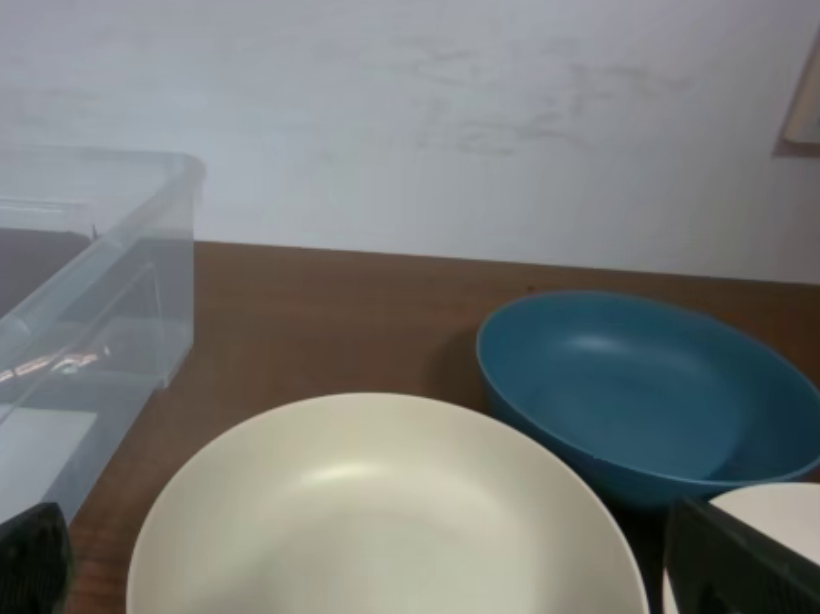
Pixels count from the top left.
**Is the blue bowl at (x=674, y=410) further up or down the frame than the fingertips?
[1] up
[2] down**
1

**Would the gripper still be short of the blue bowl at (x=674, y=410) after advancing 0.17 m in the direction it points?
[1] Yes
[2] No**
1

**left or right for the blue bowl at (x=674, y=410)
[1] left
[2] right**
2

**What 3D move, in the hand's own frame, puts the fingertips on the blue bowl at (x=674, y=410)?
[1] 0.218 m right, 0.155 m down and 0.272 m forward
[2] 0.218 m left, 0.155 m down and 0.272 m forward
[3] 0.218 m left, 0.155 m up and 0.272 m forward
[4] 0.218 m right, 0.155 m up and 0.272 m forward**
1

